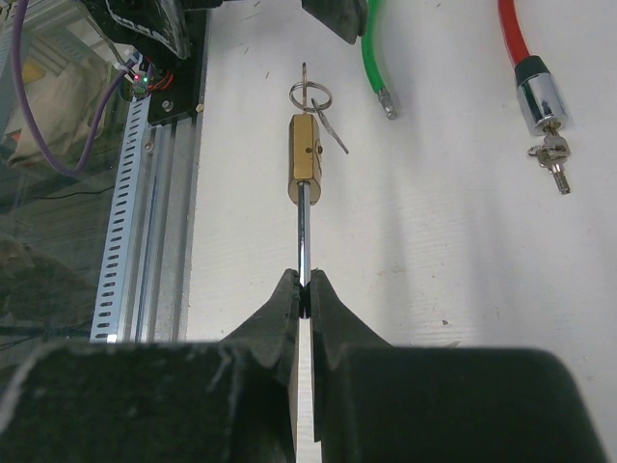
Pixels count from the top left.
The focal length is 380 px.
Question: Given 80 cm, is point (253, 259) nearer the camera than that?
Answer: yes

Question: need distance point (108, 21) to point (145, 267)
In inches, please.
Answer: 10.2 in

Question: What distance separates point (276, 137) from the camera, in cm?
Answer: 38.7 cm

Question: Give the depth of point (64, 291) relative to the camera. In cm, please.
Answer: 65.3 cm

